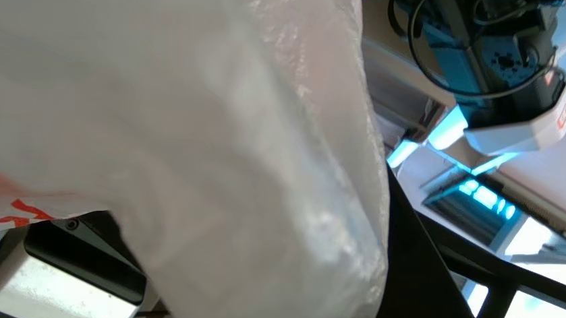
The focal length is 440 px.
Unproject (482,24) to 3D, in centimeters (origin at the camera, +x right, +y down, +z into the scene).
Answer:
(18.9, -12.8, 40.7)

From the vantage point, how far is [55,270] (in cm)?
40.2

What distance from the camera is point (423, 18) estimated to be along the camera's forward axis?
45.1 cm

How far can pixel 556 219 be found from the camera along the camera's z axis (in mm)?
1861

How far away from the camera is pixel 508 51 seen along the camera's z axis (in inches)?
16.64

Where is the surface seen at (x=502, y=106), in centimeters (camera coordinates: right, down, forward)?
(25.5, -6.1, 50.2)

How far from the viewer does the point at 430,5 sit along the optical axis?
0.430 meters

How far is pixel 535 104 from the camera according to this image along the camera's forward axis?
1.559ft

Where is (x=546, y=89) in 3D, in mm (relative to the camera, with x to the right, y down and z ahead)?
(282, -75, 461)

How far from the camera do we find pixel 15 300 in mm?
392

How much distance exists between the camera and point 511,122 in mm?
515

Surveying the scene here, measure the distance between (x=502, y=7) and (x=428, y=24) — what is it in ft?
0.273

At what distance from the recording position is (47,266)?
396 millimetres
